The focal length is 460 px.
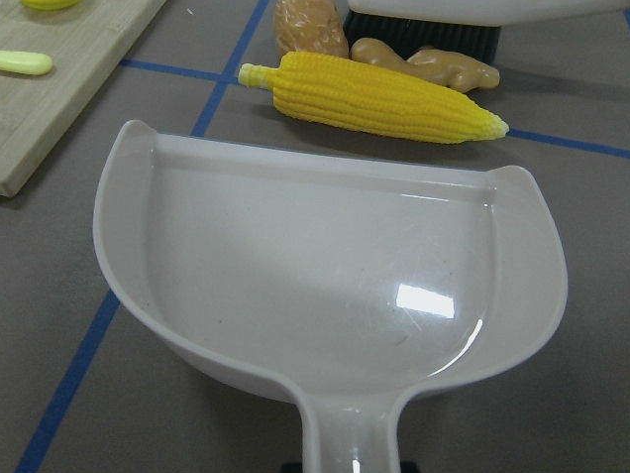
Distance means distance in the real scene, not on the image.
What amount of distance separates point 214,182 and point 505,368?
7.17 inches

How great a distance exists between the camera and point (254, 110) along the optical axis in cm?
37.9

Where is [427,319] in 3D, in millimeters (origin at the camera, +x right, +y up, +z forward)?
(60, -44, 245)

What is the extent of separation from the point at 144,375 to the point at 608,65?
49.8 cm

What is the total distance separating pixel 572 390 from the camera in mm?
263

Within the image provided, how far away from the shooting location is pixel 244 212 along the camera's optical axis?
0.262 metres

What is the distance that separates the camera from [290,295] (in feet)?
0.804

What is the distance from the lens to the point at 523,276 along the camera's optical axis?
23.7 centimetres

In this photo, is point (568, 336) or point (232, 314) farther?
point (568, 336)

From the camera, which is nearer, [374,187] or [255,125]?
[374,187]

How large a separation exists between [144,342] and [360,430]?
171 mm

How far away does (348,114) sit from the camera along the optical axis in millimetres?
345

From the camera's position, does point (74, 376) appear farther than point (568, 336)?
No

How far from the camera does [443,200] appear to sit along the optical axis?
27.7 centimetres

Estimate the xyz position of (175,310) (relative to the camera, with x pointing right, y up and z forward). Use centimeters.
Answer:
(-6.9, -3.7, 22.9)

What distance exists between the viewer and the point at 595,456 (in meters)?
0.243

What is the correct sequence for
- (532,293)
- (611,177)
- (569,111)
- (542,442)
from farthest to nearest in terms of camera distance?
(569,111), (611,177), (542,442), (532,293)

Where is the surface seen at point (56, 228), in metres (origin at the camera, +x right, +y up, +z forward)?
(-0.167, 0.005, 0.299)

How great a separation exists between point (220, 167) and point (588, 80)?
37.3cm

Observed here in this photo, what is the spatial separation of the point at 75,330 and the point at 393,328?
178mm

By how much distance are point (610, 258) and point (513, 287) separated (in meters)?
0.130

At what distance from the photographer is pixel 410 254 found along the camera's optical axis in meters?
0.261

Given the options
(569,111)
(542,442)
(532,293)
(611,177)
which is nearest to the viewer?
(532,293)
